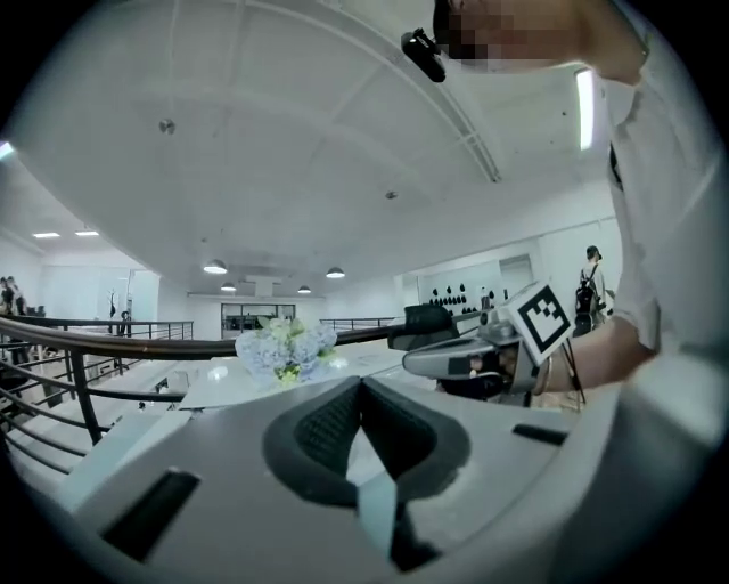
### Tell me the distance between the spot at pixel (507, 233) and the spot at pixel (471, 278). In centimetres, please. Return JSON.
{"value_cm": 227.8}

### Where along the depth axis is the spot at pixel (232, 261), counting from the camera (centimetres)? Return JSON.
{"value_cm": 471.0}

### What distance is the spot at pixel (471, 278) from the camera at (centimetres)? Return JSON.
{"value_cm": 464.3}

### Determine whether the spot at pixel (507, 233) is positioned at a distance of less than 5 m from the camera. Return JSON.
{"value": true}

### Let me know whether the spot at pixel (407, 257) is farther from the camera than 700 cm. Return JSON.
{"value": false}

